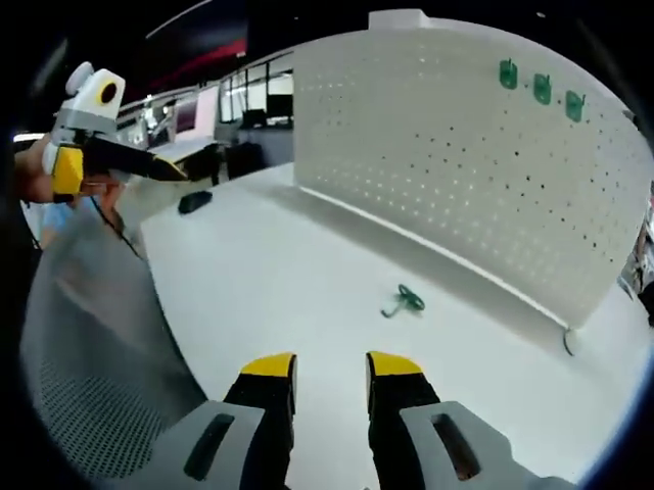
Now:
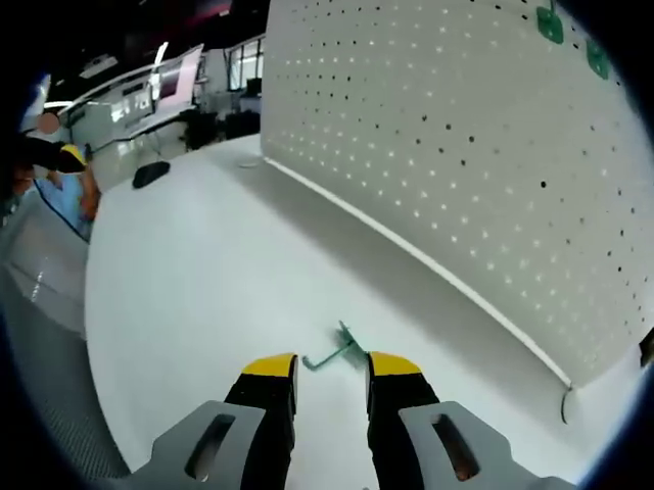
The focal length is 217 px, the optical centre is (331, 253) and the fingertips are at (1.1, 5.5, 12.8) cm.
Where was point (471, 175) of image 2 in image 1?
[464, 188]
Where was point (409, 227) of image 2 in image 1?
[424, 228]
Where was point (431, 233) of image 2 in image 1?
[441, 230]
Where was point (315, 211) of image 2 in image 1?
[353, 224]
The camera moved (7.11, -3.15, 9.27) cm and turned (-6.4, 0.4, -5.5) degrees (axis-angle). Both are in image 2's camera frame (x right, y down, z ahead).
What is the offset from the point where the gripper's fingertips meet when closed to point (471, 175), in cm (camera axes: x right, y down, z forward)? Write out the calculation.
Same point in image 1: (464, 188)
Lens distortion: too large to triangulate
Estimated depth: about 16.0 cm
Right of the camera: about 12.9 cm
Down from the camera: about -7.2 cm
Offset = (right, down, depth) - fingertips = (12.9, -7.2, 16.0) - (1.1, 5.5, 12.8) = (11.8, -12.7, 3.2) cm
Between the fingers? no
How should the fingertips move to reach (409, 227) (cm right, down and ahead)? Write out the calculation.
Same point in image 1: (424, 228)
Lens distortion: too large to triangulate
Estimated depth: about 24.1 cm
Right of the camera: about 9.1 cm
Down from the camera: about -3.0 cm
Offset = (right, down, depth) - fingertips = (9.1, -3.0, 24.1) - (1.1, 5.5, 12.8) = (8.0, -8.5, 11.3) cm
Between the fingers? no
